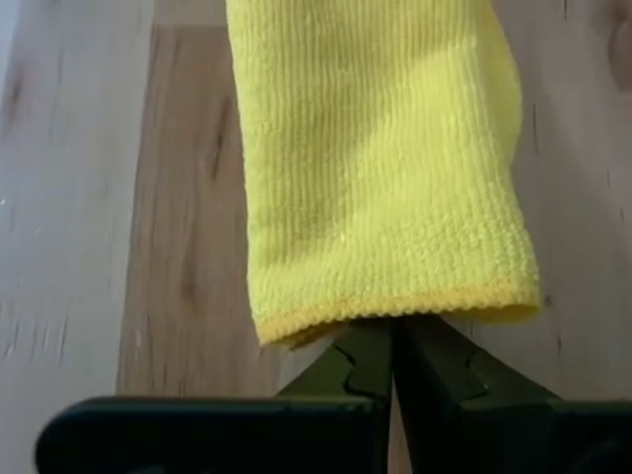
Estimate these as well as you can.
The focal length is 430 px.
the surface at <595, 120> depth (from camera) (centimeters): 12.3
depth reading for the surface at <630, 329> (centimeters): 11.1
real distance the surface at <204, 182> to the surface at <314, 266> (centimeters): 5.3
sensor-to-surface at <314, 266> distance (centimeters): 9.7
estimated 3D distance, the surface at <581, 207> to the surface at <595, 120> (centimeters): 2.9
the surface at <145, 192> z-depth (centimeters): 13.2
